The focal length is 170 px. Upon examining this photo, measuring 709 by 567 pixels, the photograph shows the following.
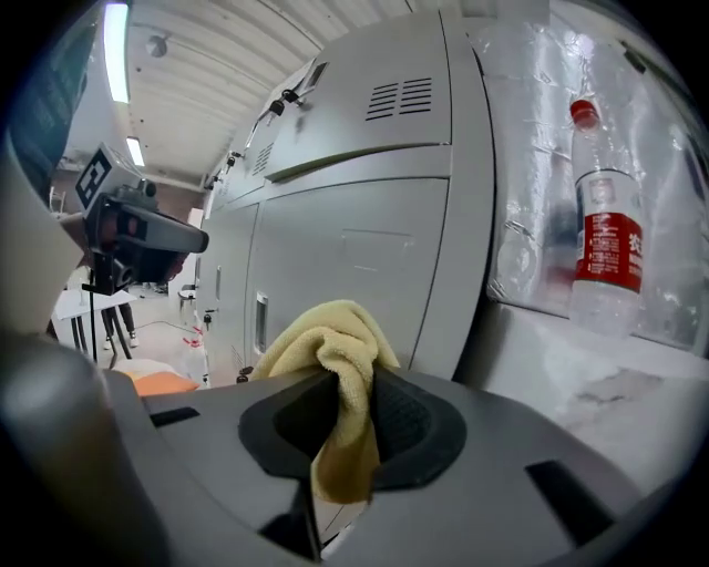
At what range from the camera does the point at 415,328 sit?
0.12 metres

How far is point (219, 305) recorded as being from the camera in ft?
1.27

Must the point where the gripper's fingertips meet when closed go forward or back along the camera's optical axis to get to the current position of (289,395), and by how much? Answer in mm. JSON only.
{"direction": "back", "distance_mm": 45}

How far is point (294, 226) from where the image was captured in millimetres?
194

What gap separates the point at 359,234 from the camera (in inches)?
5.60

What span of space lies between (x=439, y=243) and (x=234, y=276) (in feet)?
1.26

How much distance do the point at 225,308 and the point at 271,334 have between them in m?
0.24

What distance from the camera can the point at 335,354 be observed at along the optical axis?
92 millimetres

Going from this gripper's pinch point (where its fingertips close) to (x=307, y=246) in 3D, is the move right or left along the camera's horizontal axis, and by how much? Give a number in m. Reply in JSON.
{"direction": "left", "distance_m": 0.048}

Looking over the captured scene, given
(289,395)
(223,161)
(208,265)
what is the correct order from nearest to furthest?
(289,395)
(208,265)
(223,161)

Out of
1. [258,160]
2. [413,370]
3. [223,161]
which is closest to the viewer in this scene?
[413,370]

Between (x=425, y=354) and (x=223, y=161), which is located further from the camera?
(x=223, y=161)

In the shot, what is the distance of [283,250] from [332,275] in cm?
9.4

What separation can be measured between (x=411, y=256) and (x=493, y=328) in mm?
114

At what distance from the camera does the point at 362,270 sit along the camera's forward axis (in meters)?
0.14

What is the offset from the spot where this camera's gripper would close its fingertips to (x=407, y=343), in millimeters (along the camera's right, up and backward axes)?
(45, 7, -12)

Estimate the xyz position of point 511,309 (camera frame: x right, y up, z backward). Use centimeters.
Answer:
(14.8, -2.6, -12.6)

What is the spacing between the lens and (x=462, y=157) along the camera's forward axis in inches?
3.72

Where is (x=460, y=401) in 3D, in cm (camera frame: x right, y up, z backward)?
(4.3, -5.0, -5.5)

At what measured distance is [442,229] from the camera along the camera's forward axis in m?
0.11

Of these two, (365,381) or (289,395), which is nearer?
(289,395)

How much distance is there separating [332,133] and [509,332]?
0.28 meters

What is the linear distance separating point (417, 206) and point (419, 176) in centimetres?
2.6

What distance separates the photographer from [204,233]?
0.14 metres

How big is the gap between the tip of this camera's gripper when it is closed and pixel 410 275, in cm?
7.5

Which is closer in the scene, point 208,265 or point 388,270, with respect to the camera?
point 388,270

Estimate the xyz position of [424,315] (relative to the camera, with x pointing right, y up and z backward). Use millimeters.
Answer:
(48, -23, -113)
